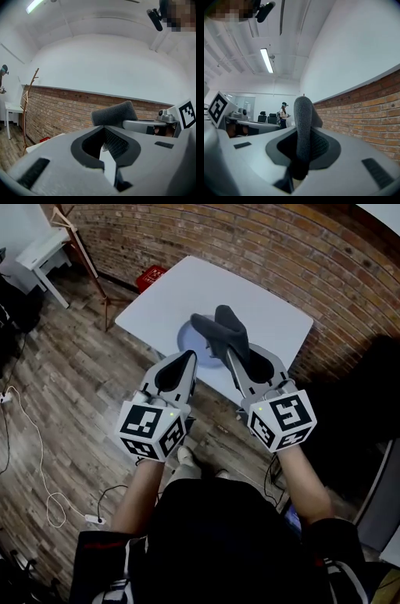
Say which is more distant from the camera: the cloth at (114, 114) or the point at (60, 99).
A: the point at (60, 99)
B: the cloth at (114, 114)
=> A
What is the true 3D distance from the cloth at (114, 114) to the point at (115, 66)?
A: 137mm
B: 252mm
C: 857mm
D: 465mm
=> C
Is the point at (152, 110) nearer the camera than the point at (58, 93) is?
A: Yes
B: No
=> A
